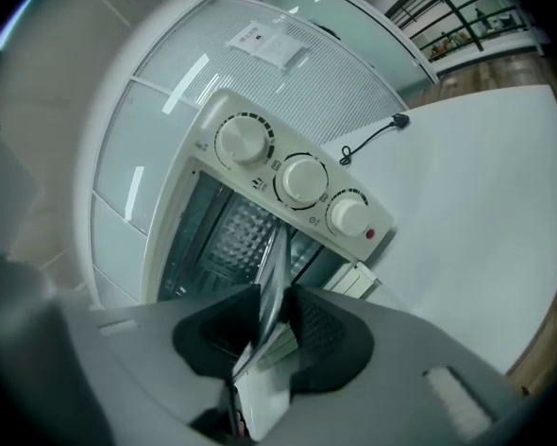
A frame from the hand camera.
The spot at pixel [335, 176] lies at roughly 12 cm from the camera.
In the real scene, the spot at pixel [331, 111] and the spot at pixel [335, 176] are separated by 97 cm, point to point.
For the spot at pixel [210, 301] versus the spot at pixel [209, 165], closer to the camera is the spot at pixel [210, 301].
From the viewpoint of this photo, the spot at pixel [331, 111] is 75 cm away.
